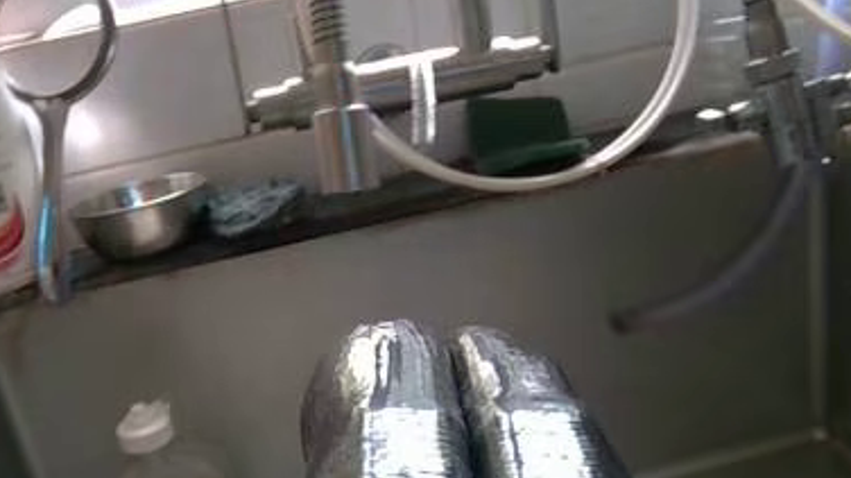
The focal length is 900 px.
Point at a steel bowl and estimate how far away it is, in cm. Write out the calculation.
Position in the image: (134, 220)
Opposite edges: (82, 235), (204, 200)
Span in the image = sqrt((204 - 82)^2 + (235 - 200)^2) = 127 px
Real span ≈ 7.3 cm
Distance = focal length * real span / span in the image = 900 * 7.3 / 127 = 51.7 cm
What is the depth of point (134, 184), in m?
0.549
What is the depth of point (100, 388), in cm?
54.5
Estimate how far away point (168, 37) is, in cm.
54.2
